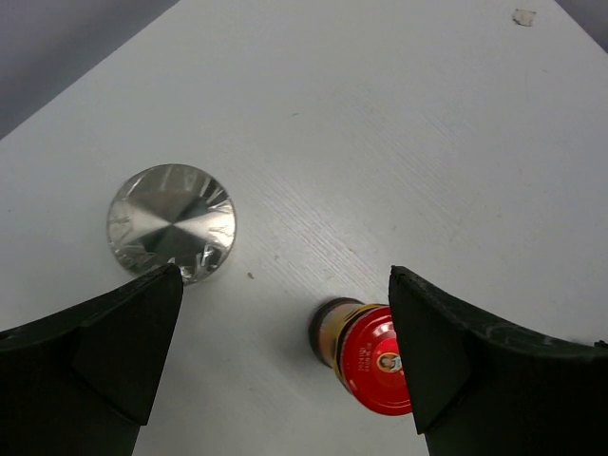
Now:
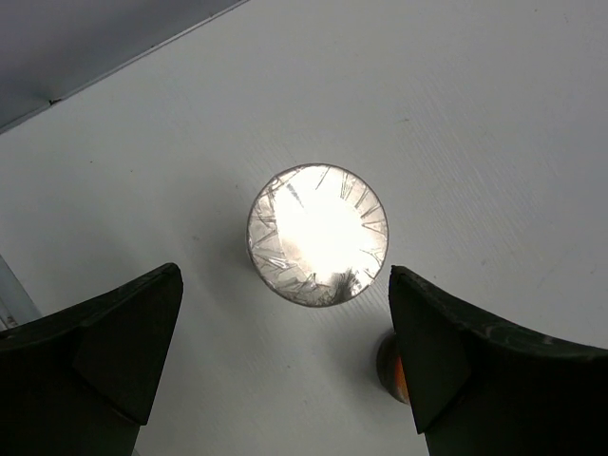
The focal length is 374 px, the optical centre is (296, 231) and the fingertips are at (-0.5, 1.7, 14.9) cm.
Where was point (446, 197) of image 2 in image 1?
[346, 175]
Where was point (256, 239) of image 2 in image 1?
[116, 240]
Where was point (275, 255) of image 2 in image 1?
[136, 248]
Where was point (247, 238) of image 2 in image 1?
[109, 241]
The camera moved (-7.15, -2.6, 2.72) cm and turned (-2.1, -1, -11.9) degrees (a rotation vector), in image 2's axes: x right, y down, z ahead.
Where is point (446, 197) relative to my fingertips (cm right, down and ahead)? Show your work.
In image 1: (346, 175)
Lens distortion: small
Corrected for the turn = (346, 175) rotated by (2.1, 1, 11.9) degrees = (365, 173)
Parallax in x = 365 − 446 = -81 px
Pixels from centre = 365 − 296 = 69 px
Depth = (focal length × move right − pixels from centre × move ahead) ÷ parallax = (374 × (-7.15) − 69 × 2.72) ÷ (-81) = (-2674.1 − 187.68) ÷ (-81) = -2861.78 ÷ (-81) = 35.3 cm
Right of the camera = (x − centre x) × depth ÷ focal length = (446 − 296) × 35.3 ÷ 374 = 14.2 cm
Down from the camera = (y − centre y) × depth ÷ focal length = (197 − 231) × 35.3 ÷ 374 = -3.2 cm
From the fingertips = (right, down, depth) − fingertips = (14.2, -3.2, 35.3) − (-0.5, 1.7, 14.9) = (14.7, -4.9, 20.4) cm
Between the fingers? no
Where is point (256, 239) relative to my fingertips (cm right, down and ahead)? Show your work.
In image 1: (116, 240)
Lens distortion: small
Corrected for the turn = (116, 240) rotated by (2.1, 1, 11.9) degrees = (127, 190)
Parallax in x = 127 − 256 = -129 px
Pixels from centre = 127 − 296 = -169 px
Depth = (focal length × move right − pixels from centre × move ahead) ÷ parallax = (374 × (-7.15) − (-169) × 2.72) ÷ (-129) = (-2674.1 − (-459.68)) ÷ (-129) = -2214.42 ÷ (-129) = 17.2 cm
Right of the camera = (x − centre x) × depth ÷ focal length = (256 − 296) × 17.2 ÷ 374 = -1.8 cm
Down from the camera = (y − centre y) × depth ÷ focal length = (239 − 231) × 17.2 ÷ 374 = 0.4 cm
From the fingertips = (right, down, depth) − fingertips = (-1.8, 0.4, 17.2) − (-0.5, 1.7, 14.9) = (-1.3, -1.3, 2.3) cm
Between the fingers? no
